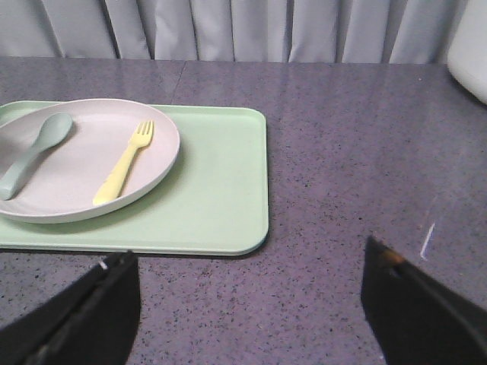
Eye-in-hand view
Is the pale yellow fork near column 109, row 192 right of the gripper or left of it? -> left
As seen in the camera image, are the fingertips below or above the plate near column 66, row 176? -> below
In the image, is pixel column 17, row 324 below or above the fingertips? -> below
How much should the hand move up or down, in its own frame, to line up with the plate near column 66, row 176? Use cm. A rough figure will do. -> 8 centimetres down
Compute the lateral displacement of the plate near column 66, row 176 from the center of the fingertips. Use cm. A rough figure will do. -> 20 centimetres to the left
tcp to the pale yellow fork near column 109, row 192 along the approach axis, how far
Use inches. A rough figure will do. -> 11 inches
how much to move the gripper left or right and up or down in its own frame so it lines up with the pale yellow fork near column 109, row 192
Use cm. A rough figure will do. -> 14 centimetres to the left / 9 centimetres down
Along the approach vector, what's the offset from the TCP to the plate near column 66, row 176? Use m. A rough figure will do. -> 0.30 metres
